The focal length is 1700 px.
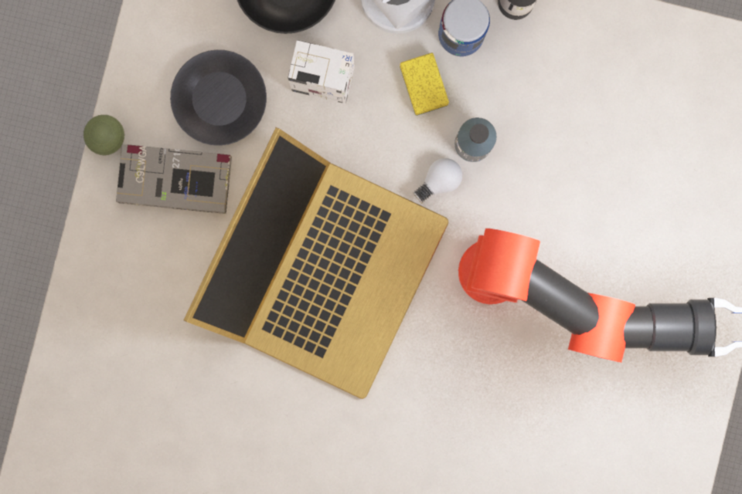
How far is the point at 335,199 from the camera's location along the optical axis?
9.167 feet

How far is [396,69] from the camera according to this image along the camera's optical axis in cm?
281.6

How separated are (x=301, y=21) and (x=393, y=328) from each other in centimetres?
52.8

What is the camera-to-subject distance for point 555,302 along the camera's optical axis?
246.5 cm

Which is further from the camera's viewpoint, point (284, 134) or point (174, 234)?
point (174, 234)

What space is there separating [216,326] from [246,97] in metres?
0.395

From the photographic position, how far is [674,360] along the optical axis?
2796 mm

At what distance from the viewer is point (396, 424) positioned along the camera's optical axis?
279.0 centimetres

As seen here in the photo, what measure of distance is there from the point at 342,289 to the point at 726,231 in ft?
2.101

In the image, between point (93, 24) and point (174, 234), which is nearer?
point (174, 234)

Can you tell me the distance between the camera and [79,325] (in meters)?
2.796

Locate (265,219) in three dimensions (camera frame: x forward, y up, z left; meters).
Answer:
(2.684, 0.043, 0.166)

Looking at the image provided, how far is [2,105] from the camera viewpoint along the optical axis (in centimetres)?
344.1

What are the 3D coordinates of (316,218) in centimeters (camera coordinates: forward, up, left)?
(279.2, 4.6, 8.9)

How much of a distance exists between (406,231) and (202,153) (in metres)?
0.356

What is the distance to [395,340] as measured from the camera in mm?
2796

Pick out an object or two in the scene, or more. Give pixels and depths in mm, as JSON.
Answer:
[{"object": "bottle", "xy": [475, 140], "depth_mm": 2654}, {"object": "laptop", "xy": [317, 266], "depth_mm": 2789}]
